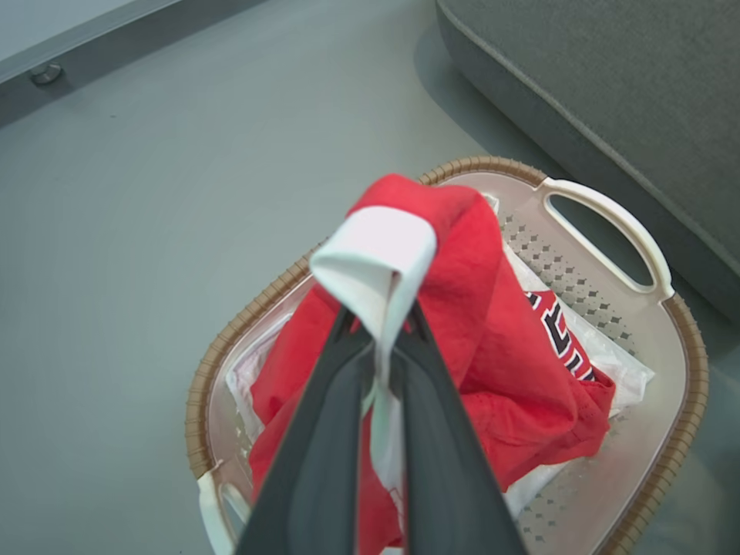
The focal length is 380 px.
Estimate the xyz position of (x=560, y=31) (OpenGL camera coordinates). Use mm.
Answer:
(159, 205, -296)

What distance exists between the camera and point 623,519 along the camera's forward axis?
208 mm

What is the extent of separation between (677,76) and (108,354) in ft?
1.717

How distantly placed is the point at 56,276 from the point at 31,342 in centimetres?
6.7

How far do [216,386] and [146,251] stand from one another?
0.792 ft

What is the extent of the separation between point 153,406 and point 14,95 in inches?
17.00

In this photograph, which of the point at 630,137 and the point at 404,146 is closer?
the point at 630,137

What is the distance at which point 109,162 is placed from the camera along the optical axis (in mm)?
414

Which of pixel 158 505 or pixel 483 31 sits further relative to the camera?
pixel 483 31

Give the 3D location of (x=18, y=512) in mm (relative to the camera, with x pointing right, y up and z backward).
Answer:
(-296, -199, -302)

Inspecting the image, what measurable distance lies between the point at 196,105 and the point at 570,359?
48.0 centimetres

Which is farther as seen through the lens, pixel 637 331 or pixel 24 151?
pixel 24 151

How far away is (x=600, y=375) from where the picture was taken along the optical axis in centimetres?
23.6

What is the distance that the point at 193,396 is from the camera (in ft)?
0.659

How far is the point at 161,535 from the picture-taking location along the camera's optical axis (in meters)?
0.308

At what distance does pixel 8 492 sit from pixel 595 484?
0.464 meters

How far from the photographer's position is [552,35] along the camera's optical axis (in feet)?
0.997

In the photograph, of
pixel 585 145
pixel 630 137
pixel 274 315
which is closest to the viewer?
pixel 274 315

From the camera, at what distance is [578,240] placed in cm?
27.9

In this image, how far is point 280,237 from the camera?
40.1cm

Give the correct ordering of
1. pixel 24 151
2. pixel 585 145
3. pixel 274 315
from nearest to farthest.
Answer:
pixel 274 315 → pixel 585 145 → pixel 24 151

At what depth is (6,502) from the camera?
0.303m

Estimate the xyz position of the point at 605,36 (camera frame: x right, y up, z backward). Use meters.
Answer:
(0.182, 0.186, -0.273)
